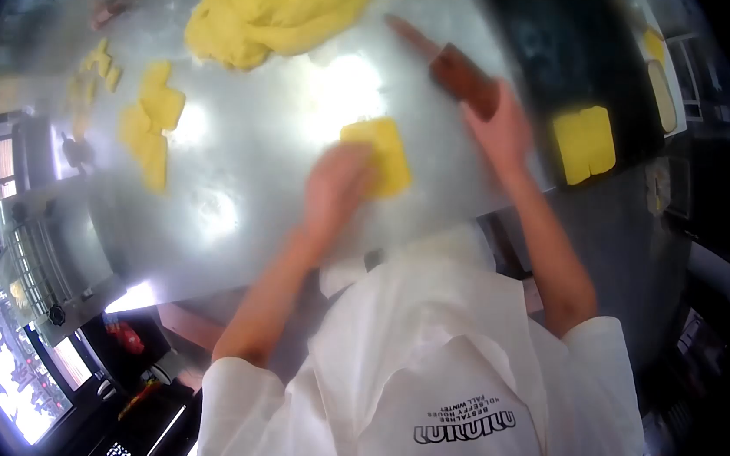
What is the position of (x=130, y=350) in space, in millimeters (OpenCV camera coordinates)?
(-2463, 1388, 1799)

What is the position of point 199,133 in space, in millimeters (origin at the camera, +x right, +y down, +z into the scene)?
(-350, -200, 464)

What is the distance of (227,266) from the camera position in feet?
1.936

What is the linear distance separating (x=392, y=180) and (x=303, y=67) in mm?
260

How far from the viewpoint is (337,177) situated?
0.334 m

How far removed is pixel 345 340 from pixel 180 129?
55.6cm

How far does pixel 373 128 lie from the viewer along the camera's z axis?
16.45 inches

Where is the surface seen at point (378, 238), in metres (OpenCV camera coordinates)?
(0.024, 0.018, 0.480)

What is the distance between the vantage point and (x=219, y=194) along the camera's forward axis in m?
0.495

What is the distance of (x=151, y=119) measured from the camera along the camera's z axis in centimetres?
43.7

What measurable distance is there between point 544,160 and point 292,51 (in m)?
0.500

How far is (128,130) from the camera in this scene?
43.7cm

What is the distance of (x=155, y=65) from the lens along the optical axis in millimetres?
400

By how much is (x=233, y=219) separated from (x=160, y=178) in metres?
0.228

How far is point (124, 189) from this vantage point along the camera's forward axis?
48.4cm

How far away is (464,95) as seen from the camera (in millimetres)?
358
